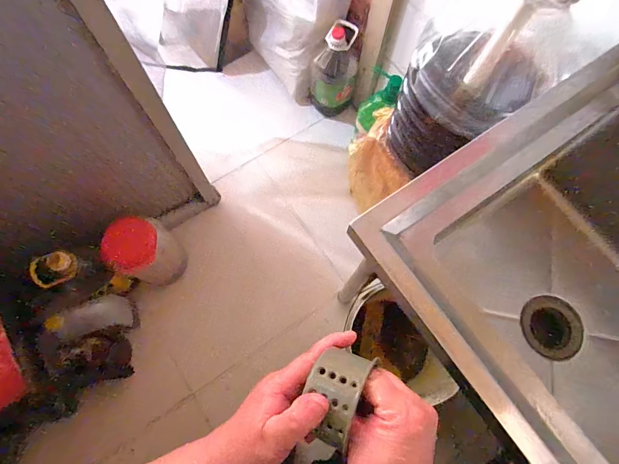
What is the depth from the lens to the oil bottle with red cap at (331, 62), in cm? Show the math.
Opposite edges: (344, 20), (325, 116)
Physical span parallel to the image plane ≈ 35.9 cm
Span in the image = √((344 − 325)² + (116 − 20)²) = 98 px
Focal length ≈ 350 px
Depth = focal length × physical span / span in the image = 350 × 35.9 / 98 = 128.2 cm
